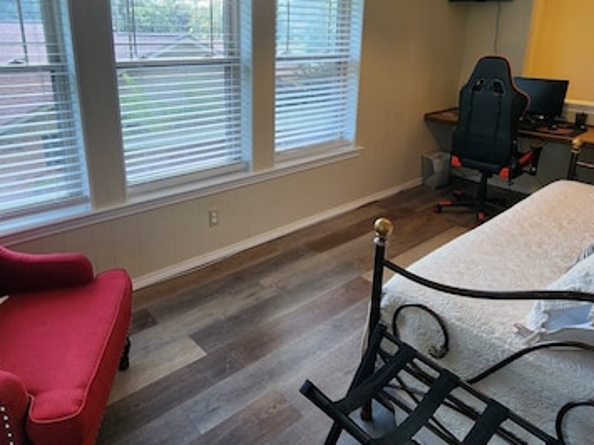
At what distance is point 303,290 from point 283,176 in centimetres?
95

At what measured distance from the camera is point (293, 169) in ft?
11.0

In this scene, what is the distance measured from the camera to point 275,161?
10.7ft

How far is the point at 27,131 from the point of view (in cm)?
207

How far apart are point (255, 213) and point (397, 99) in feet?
6.13

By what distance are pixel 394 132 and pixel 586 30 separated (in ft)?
10.2

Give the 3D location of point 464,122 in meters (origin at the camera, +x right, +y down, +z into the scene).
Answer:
(1.41, -0.87, 3.70)

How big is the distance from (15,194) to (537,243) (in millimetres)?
2542

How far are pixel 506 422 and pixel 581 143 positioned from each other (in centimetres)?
283

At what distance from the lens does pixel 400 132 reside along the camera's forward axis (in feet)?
14.0

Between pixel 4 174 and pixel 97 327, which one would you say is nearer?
pixel 97 327

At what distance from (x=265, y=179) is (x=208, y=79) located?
85 cm

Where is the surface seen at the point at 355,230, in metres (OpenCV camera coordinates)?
(0.47, 0.04, 3.62)

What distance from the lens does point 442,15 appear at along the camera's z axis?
410cm

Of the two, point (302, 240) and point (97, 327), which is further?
point (302, 240)

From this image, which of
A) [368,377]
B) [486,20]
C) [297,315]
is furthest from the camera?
[486,20]

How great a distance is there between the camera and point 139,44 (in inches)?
89.9

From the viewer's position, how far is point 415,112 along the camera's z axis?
14.2 feet

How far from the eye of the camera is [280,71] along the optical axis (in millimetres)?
3064

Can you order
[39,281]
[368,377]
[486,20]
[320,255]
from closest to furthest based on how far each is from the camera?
1. [368,377]
2. [39,281]
3. [320,255]
4. [486,20]

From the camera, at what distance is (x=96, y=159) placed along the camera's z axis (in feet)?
7.53

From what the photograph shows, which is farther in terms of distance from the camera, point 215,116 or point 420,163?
point 420,163

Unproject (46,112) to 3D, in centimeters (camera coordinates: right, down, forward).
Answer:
(-130, -57, 210)
